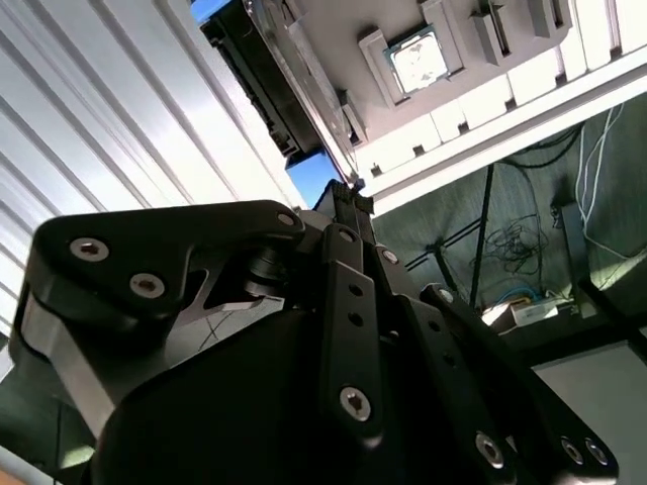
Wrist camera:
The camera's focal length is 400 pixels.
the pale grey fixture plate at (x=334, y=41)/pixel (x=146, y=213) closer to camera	pixel (x=146, y=213)
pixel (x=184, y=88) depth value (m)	0.313
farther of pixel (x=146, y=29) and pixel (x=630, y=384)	pixel (x=630, y=384)
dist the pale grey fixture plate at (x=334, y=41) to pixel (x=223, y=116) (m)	0.105
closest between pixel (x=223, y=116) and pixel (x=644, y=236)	pixel (x=223, y=116)
